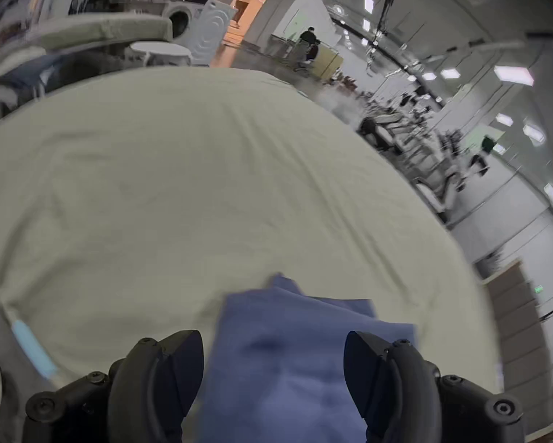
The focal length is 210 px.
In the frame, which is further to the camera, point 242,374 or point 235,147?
point 235,147

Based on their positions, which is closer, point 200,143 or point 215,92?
point 200,143

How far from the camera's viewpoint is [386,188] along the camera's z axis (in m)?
0.597

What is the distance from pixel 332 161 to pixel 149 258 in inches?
17.65

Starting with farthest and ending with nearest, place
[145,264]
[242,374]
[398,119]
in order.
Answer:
[398,119] → [145,264] → [242,374]

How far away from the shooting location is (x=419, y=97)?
2.691 meters

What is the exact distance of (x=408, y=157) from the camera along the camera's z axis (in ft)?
13.266

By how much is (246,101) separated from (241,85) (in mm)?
156

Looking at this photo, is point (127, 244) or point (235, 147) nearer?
point (127, 244)

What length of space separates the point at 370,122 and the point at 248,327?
4.107m

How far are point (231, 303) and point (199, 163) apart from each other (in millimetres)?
183

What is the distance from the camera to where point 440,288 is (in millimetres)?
409

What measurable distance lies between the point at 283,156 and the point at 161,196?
0.791ft

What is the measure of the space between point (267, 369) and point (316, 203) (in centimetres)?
24.7

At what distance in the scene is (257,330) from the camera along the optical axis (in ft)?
0.499

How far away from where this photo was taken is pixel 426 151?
3.240m

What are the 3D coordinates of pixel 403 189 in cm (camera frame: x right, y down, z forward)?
(52.8, -14.4, 75.1)

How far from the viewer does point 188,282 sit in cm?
15.8

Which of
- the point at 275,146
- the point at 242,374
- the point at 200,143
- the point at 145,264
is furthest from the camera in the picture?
the point at 275,146

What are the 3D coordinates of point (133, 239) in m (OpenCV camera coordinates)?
(-0.126, 0.014, 0.154)

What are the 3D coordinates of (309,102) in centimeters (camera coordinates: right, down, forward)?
(15.0, -54.5, 84.1)

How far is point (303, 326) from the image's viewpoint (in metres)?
0.166

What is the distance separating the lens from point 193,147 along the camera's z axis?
26.7cm
